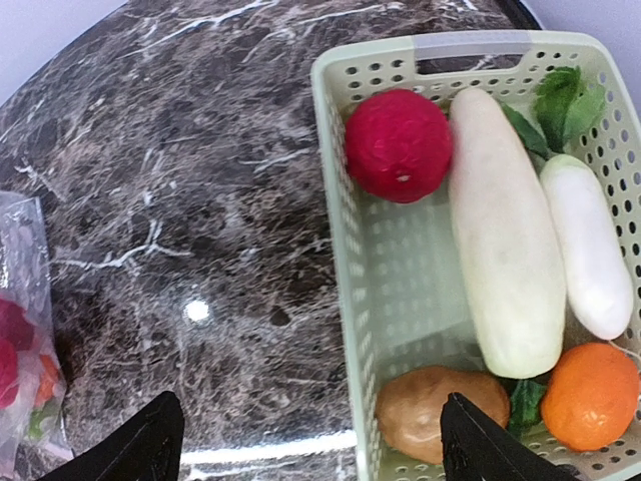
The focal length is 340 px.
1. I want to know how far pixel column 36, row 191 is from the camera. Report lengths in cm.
Roughly 34.5 cm from the viewpoint.
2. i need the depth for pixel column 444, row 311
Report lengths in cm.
Pixel column 444, row 311 sits about 23.1 cm away.
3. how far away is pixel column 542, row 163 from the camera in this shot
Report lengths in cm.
The camera is 21.2 cm from pixel column 542, row 163.
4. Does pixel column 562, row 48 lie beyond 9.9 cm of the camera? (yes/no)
Yes.
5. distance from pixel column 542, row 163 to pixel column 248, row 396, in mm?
Around 293 mm.
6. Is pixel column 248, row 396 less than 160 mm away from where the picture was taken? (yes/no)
No.
